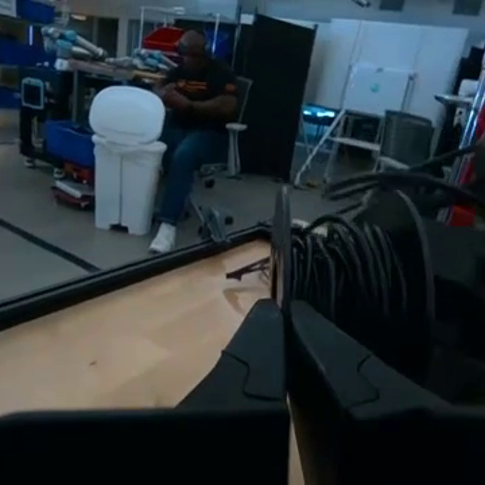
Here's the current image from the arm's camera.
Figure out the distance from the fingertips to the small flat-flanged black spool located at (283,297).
0.9 cm
